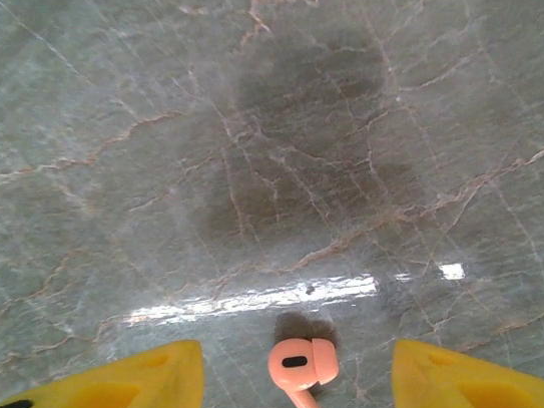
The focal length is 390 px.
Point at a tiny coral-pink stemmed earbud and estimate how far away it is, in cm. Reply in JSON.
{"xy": [302, 367], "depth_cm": 11.8}
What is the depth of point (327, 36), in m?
0.099
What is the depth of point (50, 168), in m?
0.116
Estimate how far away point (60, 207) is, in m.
0.119
